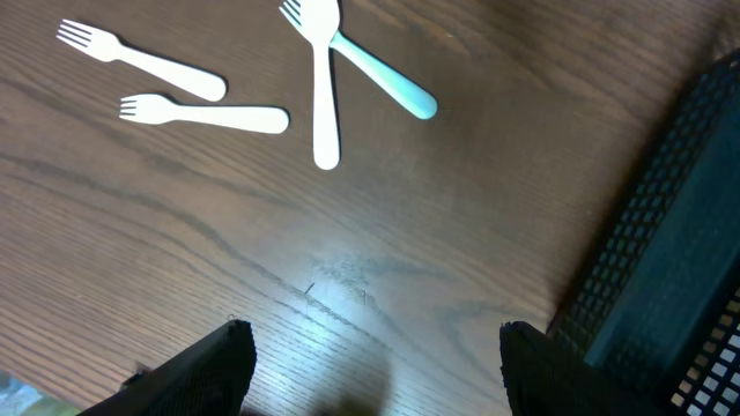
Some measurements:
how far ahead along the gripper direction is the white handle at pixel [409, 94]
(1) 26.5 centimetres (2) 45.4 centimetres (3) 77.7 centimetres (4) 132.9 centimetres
(1) 26.5 centimetres
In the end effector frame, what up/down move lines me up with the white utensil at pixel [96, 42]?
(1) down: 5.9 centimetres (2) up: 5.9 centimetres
(2) up: 5.9 centimetres
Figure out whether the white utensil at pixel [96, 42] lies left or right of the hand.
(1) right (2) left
(2) left
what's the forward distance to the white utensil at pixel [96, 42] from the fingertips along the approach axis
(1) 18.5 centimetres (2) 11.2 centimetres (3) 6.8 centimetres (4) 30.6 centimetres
(4) 30.6 centimetres
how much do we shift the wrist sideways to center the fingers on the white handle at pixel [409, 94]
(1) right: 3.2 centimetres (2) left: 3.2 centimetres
(1) right: 3.2 centimetres
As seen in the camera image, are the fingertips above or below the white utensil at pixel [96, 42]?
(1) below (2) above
(1) below
